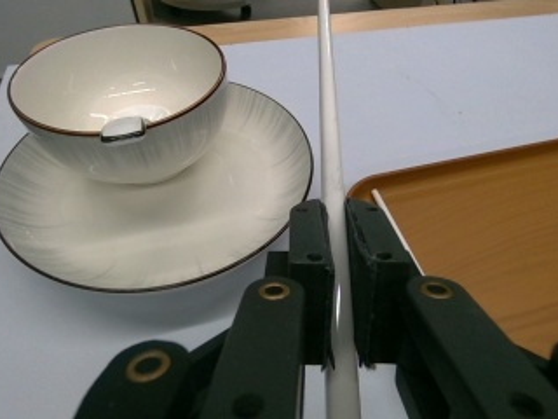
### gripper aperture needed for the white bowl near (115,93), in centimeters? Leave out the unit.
10.7

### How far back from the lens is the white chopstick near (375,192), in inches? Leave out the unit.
9.7

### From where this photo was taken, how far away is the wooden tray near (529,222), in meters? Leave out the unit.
0.242

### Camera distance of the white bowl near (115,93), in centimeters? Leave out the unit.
24.7

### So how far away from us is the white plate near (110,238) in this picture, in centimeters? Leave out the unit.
21.6

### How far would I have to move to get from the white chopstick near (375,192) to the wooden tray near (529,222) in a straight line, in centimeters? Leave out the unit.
10.0

